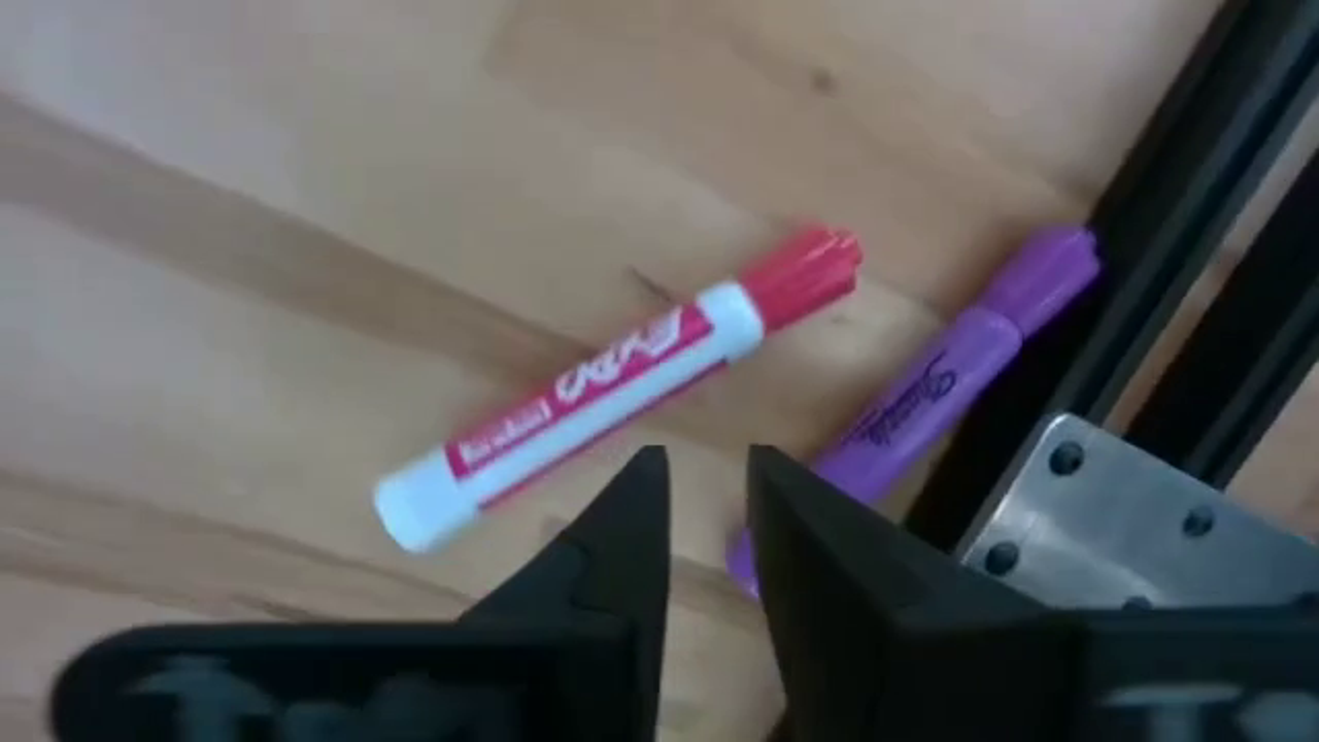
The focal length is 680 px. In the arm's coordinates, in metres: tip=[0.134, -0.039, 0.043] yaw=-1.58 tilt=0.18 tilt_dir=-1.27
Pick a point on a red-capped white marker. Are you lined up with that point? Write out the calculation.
Red-capped white marker: pixel (617, 392)
Where the gripper would land: (675, 399)
Offset right in the picture ~ -0.012 m
Offset up in the picture ~ 0.003 m
Picture right, in the arm's axes = (cos(yaw), sin(yaw)) = (cos(-1.58), sin(-1.58)) = (-0.009, -1.000)
Picture up, in the arm's axes = (-sin(yaw), cos(yaw)) = (1.000, -0.009)
Move = offset right * picture right + offset up * picture up = -0.012 * (-0.009, -1.000) + 0.003 * (1.000, -0.009) = (0.003, 0.012) m
Target = tip + move = (0.134, -0.039) + (0.003, 0.012) = (0.137, -0.027) m
Length of the move = sqrt(0.003**2 + 0.012**2) = 0.012 m
Lined up (within 0.02 m)? 0.012 < 0.02, so yes
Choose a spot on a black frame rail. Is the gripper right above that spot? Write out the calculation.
Black frame rail: pixel (1194, 227)
Where the gripper would land: (675, 399)
Offset right in the picture ~ 0.121 m
Offset up in the picture ~ 0.035 m
Picture right, in the arm's axes = (cos(yaw), sin(yaw)) = (cos(-1.58), sin(-1.58)) = (-0.009, -1.000)
Picture up, in the arm's axes = (-sin(yaw), cos(yaw)) = (1.000, -0.009)
Move = offset right * picture right + offset up * picture up = 0.121 * (-0.009, -1.000) + 0.035 * (1.000, -0.009) = (0.034, -0.121) m
Target = tip + move = (0.134, -0.039) + (0.034, -0.121) = (0.168, -0.160) m
Length of the move = sqrt(0.034**2 + (-0.121)**2) = 0.126 m
Lined up (within 0.02 m)? 0.126 >= 0.02, so no
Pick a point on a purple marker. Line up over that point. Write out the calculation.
Purple marker: pixel (959, 382)
Where the gripper would land: (675, 399)
Offset right in the picture ~ 0.066 m
Offset up in the picture ~ 0.001 m
Picture right, in the arm's axes = (cos(yaw), sin(yaw)) = (cos(-1.58), sin(-1.58)) = (-0.009, -1.000)
Picture up, in the arm's axes = (-sin(yaw), cos(yaw)) = (1.000, -0.009)
Move = offset right * picture right + offset up * picture up = 0.066 * (-0.009, -1.000) + 0.001 * (1.000, -0.009) = (0.000, -0.066) m
Target = tip + move = (0.134, -0.039) + (0.000, -0.066) = (0.134, -0.105) m
Length of the move = sqrt(0.000**2 + (-0.066)**2) = 0.066 m
Lined up already (within 0.02 m)? 0.066 >= 0.02, so no
